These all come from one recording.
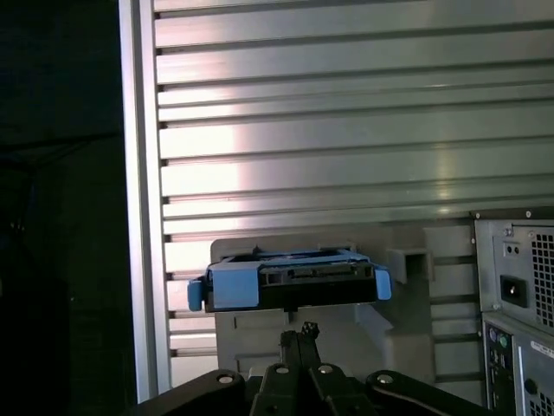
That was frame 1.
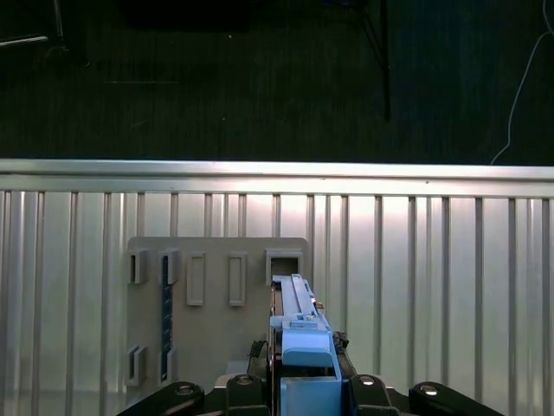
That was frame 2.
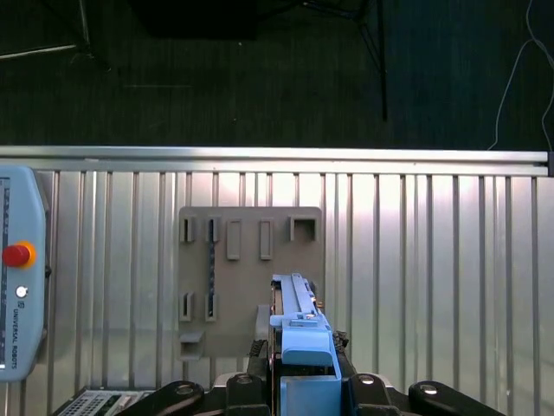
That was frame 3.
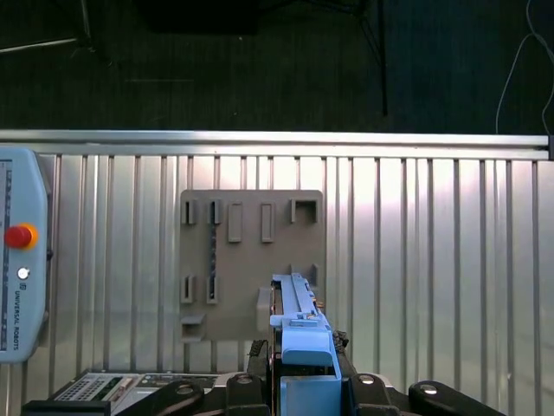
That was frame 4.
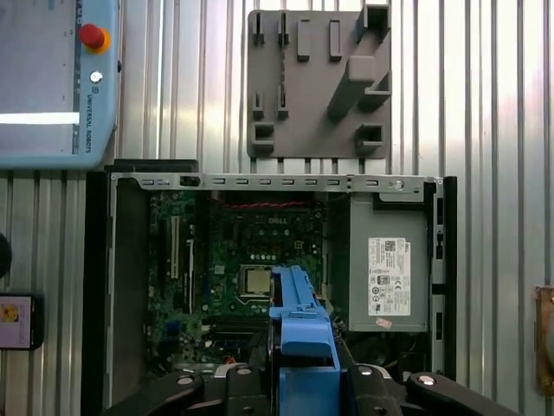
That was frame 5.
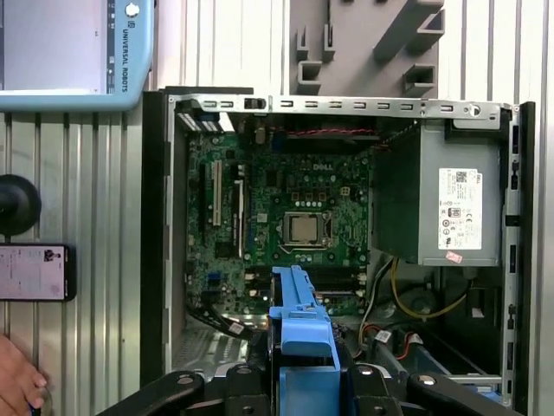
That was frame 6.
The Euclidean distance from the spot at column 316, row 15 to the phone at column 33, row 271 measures 51.9 centimetres.
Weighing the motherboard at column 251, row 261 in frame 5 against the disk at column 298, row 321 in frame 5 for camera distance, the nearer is the disk.
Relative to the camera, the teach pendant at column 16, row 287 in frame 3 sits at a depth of 45.7 centimetres.
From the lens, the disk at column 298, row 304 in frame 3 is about 18.8 centimetres away.
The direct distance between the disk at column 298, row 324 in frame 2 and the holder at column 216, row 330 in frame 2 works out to 26.3 centimetres.
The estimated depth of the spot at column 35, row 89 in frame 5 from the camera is 46.7 centimetres.
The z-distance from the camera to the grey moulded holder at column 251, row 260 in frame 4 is 49.3 centimetres.
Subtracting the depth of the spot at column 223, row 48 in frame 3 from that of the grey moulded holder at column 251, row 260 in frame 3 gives -82.4 centimetres.
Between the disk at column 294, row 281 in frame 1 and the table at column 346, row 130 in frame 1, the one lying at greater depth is the table.
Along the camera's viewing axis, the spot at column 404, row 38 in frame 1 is 35.5 centimetres out.
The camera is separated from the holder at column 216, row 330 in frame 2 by 38.6 centimetres.
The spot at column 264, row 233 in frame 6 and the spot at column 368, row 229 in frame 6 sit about 14.2 centimetres from each other.
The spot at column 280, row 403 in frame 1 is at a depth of 9.0 centimetres.
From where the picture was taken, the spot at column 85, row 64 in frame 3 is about 130.4 centimetres away.
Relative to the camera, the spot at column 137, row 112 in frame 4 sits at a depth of 130.5 centimetres.
